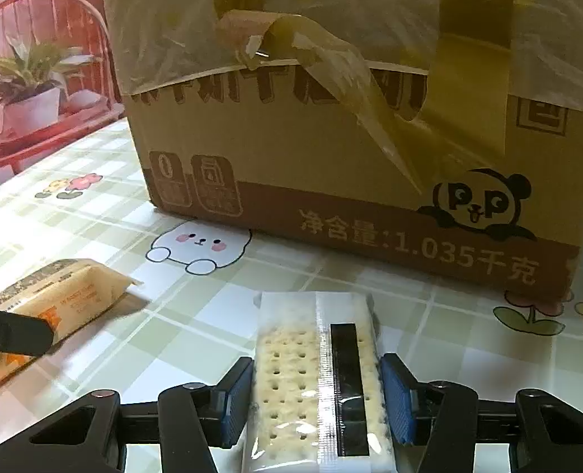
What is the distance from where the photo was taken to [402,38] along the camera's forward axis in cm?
15.2

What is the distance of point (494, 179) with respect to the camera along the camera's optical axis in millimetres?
163

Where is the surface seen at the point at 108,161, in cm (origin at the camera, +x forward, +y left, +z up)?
(43.5, 20.7, 8.6)

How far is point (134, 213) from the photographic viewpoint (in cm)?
31.7

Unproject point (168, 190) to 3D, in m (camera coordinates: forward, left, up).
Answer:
(0.290, 0.088, 0.033)

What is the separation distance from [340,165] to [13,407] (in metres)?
0.208

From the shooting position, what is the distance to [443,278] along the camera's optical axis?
0.685 feet

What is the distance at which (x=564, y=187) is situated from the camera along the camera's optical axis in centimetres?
14.6

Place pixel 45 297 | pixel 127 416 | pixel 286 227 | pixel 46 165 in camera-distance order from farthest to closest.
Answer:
pixel 46 165, pixel 286 227, pixel 45 297, pixel 127 416

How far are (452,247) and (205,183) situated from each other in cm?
15.6

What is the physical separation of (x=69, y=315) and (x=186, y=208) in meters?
0.118

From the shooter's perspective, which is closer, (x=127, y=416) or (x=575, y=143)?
(x=127, y=416)

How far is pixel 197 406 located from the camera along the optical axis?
0.307ft

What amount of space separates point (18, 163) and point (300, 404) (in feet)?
3.317

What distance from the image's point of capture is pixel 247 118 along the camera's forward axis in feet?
0.714

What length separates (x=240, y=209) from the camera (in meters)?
0.257

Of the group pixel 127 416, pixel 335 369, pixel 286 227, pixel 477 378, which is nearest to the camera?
pixel 127 416

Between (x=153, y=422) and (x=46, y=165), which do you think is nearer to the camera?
(x=153, y=422)

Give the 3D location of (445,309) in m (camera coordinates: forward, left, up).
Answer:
(0.191, -0.074, -0.035)

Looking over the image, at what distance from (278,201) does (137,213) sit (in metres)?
0.139

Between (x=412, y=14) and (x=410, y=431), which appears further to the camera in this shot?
(x=412, y=14)

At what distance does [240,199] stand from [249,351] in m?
0.102

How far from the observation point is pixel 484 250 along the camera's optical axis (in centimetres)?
18.3
